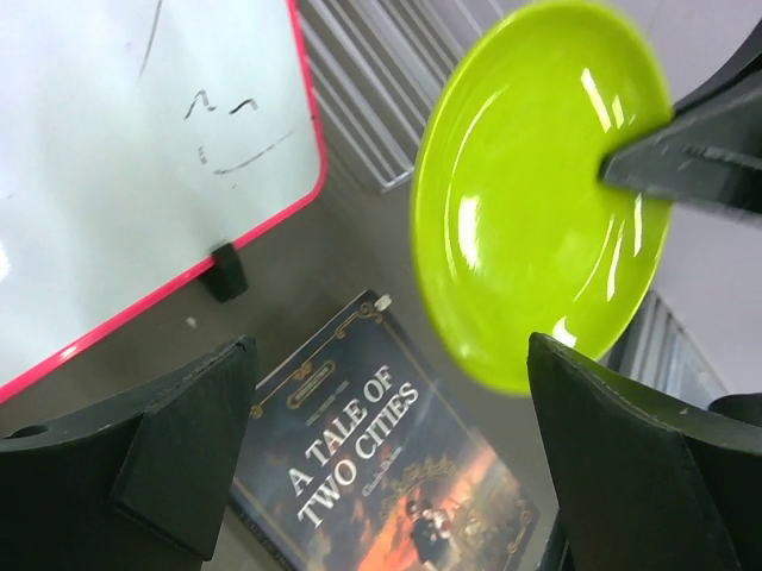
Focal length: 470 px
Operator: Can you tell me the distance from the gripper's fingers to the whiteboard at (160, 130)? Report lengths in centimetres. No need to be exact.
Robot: approx 16 centimeters
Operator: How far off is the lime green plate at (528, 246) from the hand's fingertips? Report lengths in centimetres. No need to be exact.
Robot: About 9 centimeters straight-line.
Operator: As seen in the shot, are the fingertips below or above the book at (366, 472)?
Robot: In the shot, the fingertips are above the book at (366, 472).
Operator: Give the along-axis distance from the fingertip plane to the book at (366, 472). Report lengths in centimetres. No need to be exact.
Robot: 1 centimeter more.
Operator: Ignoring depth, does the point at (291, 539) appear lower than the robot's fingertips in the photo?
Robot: Yes.
